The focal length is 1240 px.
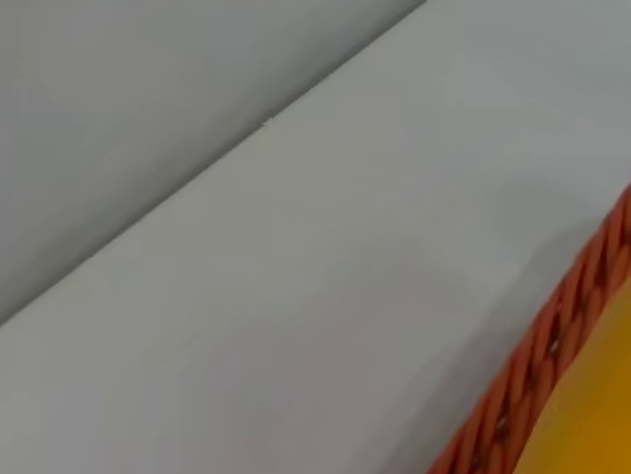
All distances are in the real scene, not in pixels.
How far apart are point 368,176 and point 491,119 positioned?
0.195ft

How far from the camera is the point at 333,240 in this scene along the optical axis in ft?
1.530

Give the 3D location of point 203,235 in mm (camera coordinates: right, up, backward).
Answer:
(-42, 0, -462)

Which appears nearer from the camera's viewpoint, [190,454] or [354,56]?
[190,454]

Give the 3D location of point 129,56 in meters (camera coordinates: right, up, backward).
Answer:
(-0.068, 0.066, -0.451)

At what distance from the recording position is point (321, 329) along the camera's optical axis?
43.9 cm

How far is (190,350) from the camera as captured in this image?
17.02 inches

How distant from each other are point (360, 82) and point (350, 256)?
96 millimetres

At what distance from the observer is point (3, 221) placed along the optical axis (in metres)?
0.445

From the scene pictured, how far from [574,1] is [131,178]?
8.44 inches

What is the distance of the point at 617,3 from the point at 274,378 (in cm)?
24.7

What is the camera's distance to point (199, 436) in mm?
410

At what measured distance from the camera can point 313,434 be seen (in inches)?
16.23

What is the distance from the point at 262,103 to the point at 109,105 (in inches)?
3.64

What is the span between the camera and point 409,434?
0.412 metres

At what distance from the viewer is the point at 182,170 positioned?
0.513 metres

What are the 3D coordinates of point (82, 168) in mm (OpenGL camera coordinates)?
(-87, 26, -464)

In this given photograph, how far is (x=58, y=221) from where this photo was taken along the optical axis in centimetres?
46.9

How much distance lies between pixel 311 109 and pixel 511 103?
82mm
